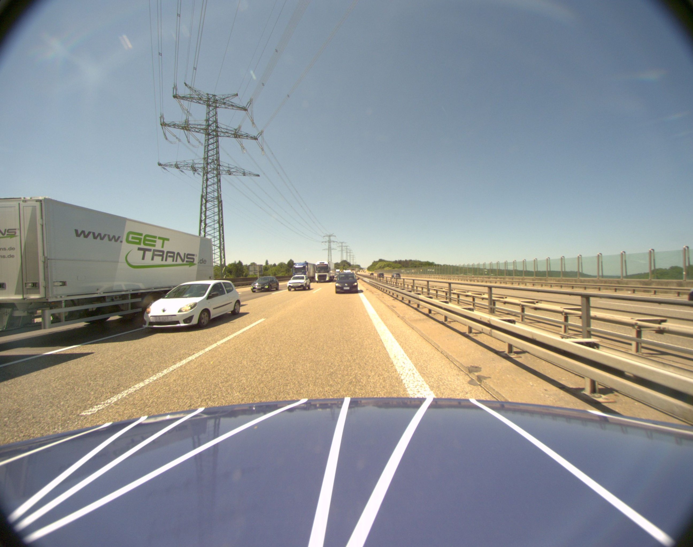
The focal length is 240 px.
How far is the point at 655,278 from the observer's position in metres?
19.4

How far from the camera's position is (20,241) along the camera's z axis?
5.76m

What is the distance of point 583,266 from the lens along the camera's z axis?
83.7 feet

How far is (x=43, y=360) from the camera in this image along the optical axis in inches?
214

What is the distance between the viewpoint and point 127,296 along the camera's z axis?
8.05 m

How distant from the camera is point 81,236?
21.4 ft

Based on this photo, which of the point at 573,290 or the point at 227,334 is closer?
the point at 227,334

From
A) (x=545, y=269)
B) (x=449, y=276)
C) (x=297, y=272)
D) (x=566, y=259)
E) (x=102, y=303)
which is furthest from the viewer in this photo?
(x=449, y=276)

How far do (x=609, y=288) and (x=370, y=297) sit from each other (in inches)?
931

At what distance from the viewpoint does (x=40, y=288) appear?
5785mm

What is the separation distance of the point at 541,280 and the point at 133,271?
127 feet

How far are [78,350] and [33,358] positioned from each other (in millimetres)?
682

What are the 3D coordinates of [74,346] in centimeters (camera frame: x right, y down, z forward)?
(-724, 187, 645)

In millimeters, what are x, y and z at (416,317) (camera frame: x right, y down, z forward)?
(2343, 1398, 8330)

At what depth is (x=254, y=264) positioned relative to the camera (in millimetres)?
44021

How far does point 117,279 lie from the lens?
768 cm

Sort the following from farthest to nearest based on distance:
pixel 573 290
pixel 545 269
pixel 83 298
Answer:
1. pixel 545 269
2. pixel 573 290
3. pixel 83 298

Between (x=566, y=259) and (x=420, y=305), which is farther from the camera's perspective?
(x=566, y=259)

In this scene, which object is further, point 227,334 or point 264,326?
point 264,326

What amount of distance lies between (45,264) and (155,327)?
2754mm

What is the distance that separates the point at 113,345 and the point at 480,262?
5013cm

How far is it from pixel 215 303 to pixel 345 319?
14.9 feet

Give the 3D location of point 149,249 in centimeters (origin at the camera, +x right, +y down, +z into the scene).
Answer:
(-723, -99, 886)
